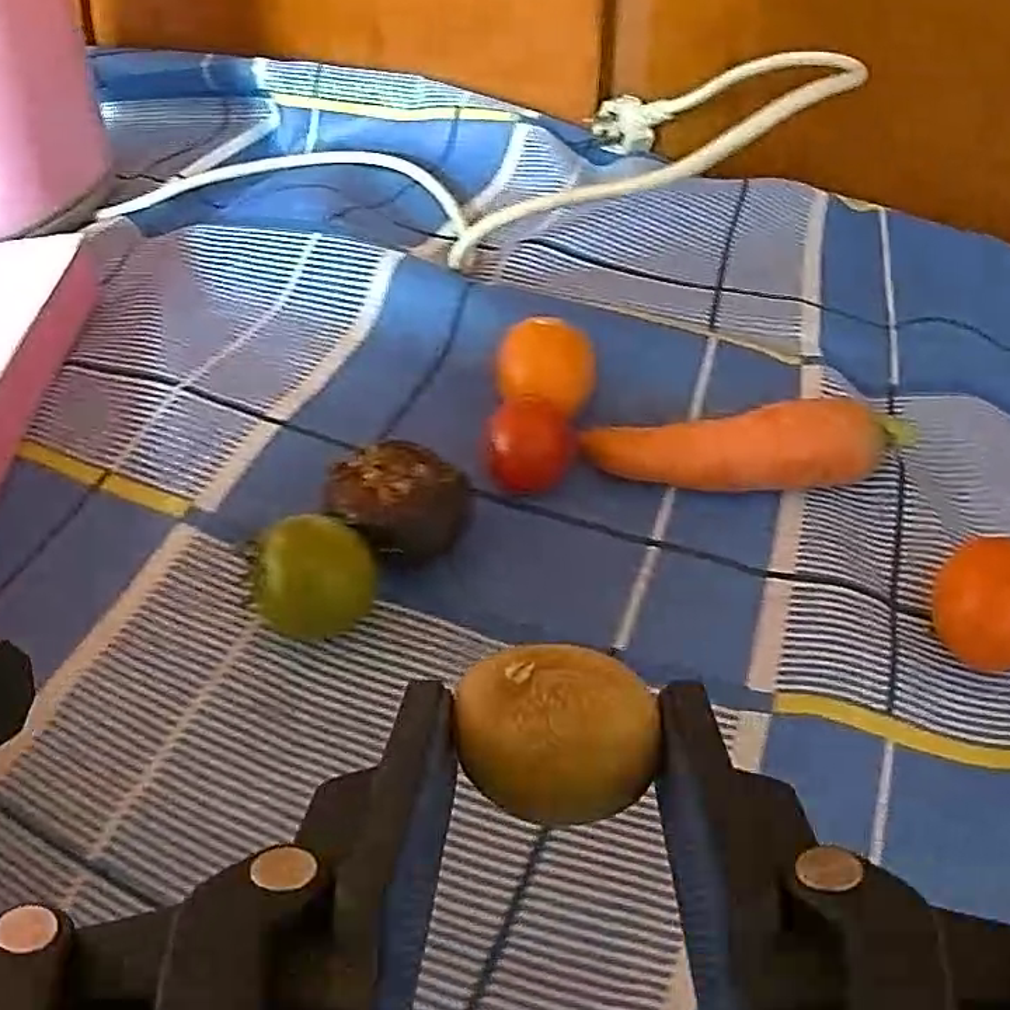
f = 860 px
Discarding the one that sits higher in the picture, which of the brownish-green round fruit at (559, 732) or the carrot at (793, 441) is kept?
The brownish-green round fruit.
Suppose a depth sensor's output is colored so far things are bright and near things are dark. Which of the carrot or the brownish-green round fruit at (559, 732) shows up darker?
The brownish-green round fruit.
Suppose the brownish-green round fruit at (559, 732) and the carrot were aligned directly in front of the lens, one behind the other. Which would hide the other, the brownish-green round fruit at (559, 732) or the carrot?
The brownish-green round fruit.
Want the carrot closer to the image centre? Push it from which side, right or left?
Right.
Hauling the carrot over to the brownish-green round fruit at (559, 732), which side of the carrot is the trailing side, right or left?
Right.
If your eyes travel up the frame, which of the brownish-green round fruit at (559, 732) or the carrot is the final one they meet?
The carrot.
